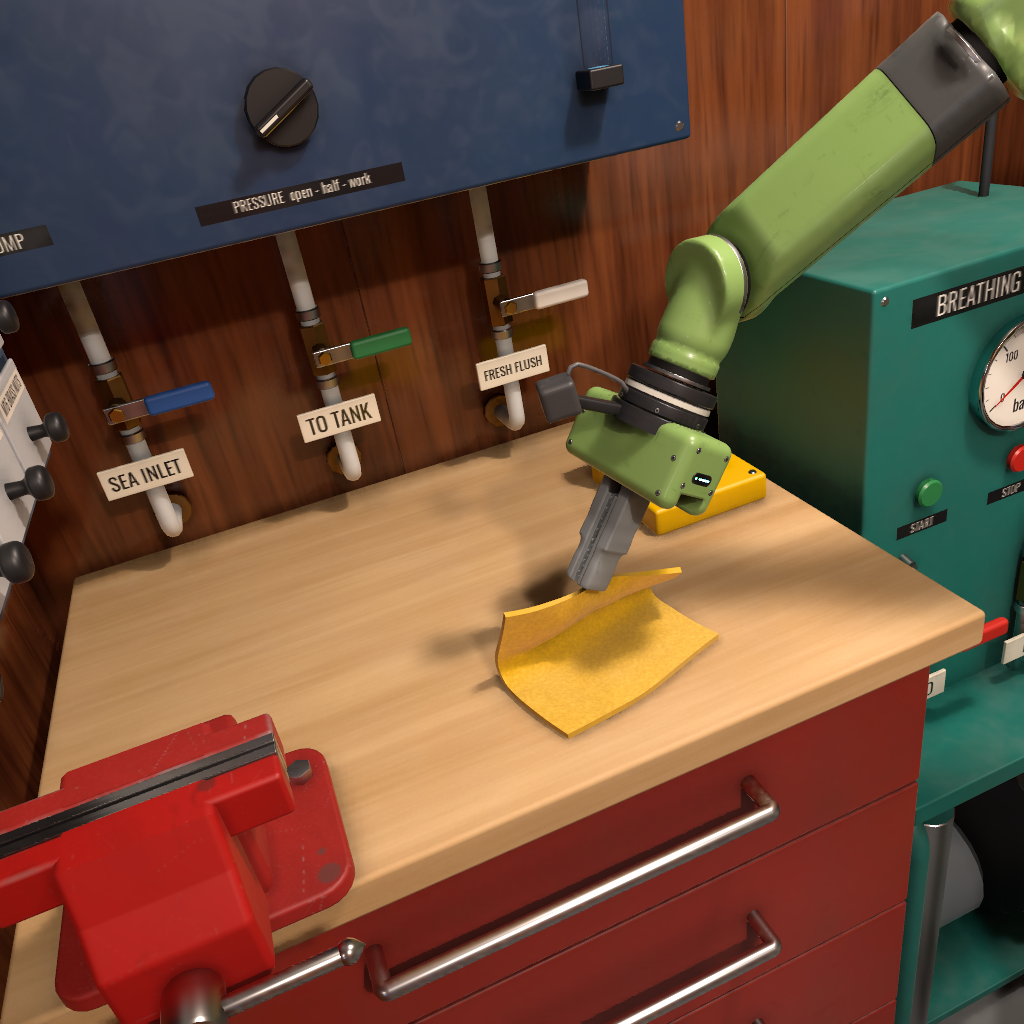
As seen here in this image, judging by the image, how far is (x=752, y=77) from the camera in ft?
3.103

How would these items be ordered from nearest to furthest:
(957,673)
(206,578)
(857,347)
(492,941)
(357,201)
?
1. (492,941)
2. (357,201)
3. (857,347)
4. (206,578)
5. (957,673)

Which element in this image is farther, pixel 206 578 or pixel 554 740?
pixel 206 578

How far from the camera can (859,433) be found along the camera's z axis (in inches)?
29.41

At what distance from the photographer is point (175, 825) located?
0.400m

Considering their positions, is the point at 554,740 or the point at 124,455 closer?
the point at 554,740

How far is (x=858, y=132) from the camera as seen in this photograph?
486mm

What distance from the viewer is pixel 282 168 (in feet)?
2.074

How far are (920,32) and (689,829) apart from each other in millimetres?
547

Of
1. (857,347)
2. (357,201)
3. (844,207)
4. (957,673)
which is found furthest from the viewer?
(957,673)

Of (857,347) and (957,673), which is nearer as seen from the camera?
(857,347)

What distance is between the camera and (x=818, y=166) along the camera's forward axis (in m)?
0.501

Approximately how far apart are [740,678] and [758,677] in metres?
0.012

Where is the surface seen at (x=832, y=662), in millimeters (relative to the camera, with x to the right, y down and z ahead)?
(228, 107, 601)

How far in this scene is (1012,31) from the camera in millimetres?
438

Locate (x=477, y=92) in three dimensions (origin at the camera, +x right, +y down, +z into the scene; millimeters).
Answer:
(-27, -328, 659)

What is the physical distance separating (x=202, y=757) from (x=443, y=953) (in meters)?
0.237

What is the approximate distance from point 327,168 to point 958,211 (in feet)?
2.030

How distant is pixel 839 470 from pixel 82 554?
0.774 metres

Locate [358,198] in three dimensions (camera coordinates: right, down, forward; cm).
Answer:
(-12.0, -24.5, 66.0)

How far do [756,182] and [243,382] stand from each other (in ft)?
1.854

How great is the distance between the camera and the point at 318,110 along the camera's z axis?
0.615m

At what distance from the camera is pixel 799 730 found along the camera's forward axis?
647mm
